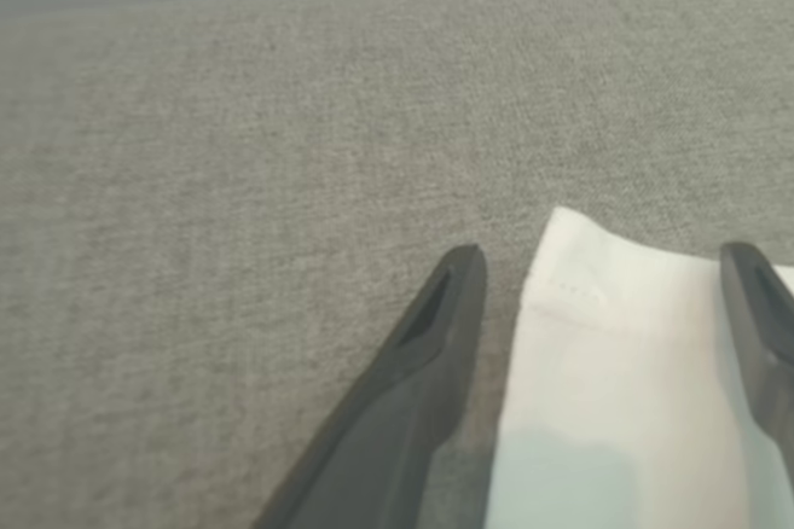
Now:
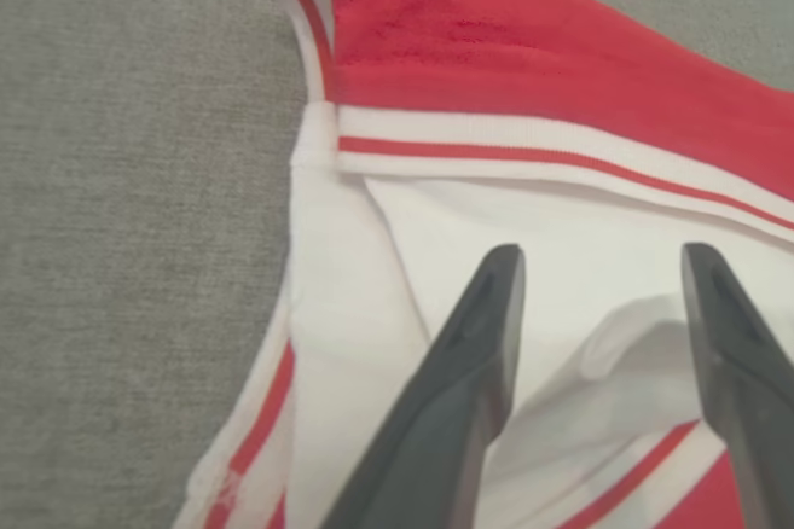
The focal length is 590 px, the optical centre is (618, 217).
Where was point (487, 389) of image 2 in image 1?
on the gripper
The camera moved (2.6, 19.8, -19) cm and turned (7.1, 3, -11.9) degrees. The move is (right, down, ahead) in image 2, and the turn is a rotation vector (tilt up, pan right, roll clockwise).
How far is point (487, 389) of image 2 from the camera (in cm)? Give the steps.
Same point in image 1: it moves with the camera, so can't triangulate
Depth: about 7.8 cm
